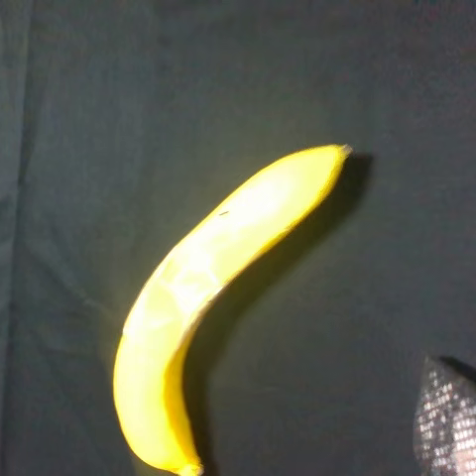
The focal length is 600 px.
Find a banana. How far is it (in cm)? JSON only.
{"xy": [274, 200], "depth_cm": 28.6}
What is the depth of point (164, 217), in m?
0.34
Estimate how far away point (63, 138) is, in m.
0.36
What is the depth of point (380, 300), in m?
0.30
